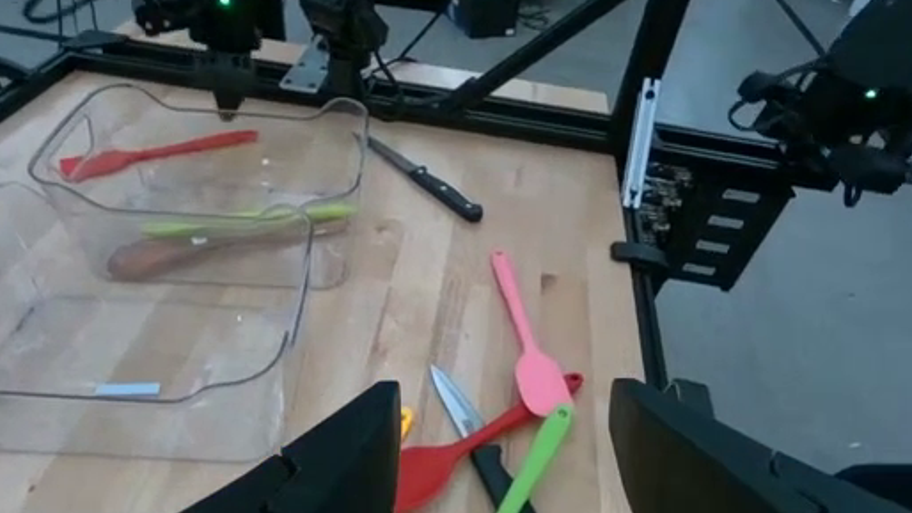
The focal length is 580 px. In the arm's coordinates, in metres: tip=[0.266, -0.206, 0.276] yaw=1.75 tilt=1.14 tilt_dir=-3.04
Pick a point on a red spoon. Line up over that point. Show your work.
Red spoon: at (430, 462)
Spot straight below the gripper: below the image
Gap right in the image ≈ 0.019 m
Gap up in the image ≈ 0.136 m
Image right, in the arm's axes = (cos(yaw), sin(yaw)) = (cos(1.75), sin(1.75)) = (-0.178, 0.984)
Image up, in the arm's axes = (-sin(yaw), cos(yaw)) = (-0.984, -0.178)
Move = gap right × image right + gap up × image up = 0.019 × (-0.178, 0.984) + 0.136 × (-0.984, -0.178) = (-0.137, -0.006) m
Goal = tip + move = (0.266, -0.206) + (-0.137, -0.006) = (0.129, -0.212) m
Length of the move = √((-0.137)² + (-0.006)²) = 0.137 m
Lined up to begin with (within 0.02 m)? 0.137 ≥ 0.02, so no
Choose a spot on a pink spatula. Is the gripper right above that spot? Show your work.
Pink spatula: at (540, 380)
Spot straight below the gripper: below the image
Gap right in the image ≈ 0.103 m
Gap up in the image ≈ 0.208 m
Image right, in the arm's axes = (cos(yaw), sin(yaw)) = (cos(1.75), sin(1.75)) = (-0.178, 0.984)
Image up, in the arm's axes = (-sin(yaw), cos(yaw)) = (-0.984, -0.178)
Move = gap right × image right + gap up × image up = 0.103 × (-0.178, 0.984) + 0.208 × (-0.984, -0.178) = (-0.223, 0.064) m
Goal = tip + move = (0.266, -0.206) + (-0.223, 0.064) = (0.043, -0.142) m
Length of the move = √((-0.223)² + 0.064²) = 0.232 m
Lined up (within 0.02 m)? 0.232 ≥ 0.02, so no
